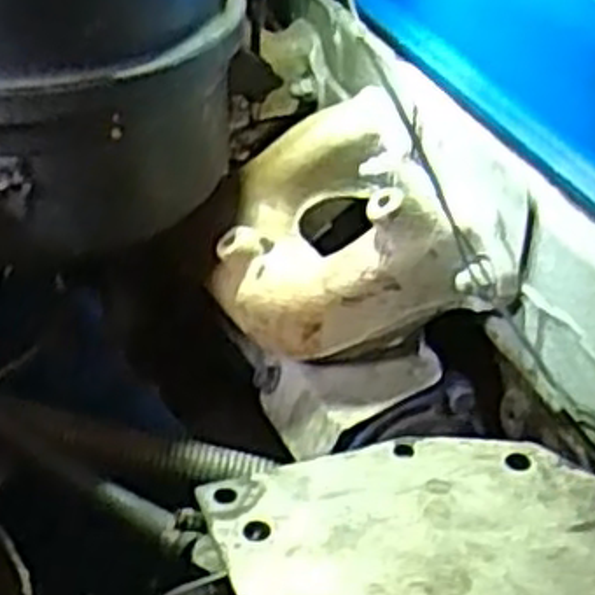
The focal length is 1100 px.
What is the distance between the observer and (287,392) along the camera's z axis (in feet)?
1.895

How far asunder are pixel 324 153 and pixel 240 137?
113 millimetres

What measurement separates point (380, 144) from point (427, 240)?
110 millimetres

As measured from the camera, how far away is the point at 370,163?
1.993ft

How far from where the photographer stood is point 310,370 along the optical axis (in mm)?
574

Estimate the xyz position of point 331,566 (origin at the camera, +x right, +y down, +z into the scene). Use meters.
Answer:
(0.013, 0.100, 0.408)

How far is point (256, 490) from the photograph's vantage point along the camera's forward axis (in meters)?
0.442

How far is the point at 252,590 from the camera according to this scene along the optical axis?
39.7 centimetres

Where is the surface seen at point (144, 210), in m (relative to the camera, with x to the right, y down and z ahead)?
(-0.074, -0.042, 0.544)

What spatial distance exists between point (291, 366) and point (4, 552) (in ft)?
0.550

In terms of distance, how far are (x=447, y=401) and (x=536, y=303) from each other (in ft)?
0.229

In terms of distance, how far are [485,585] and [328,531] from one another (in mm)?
64

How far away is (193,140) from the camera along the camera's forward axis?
0.538m

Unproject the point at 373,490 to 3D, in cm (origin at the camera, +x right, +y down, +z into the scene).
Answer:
(3.1, 7.8, 43.9)

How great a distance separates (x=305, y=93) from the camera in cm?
70.6

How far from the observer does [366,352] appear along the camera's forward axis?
0.552m

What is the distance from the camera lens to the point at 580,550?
1.359 feet

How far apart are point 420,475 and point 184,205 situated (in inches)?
7.76
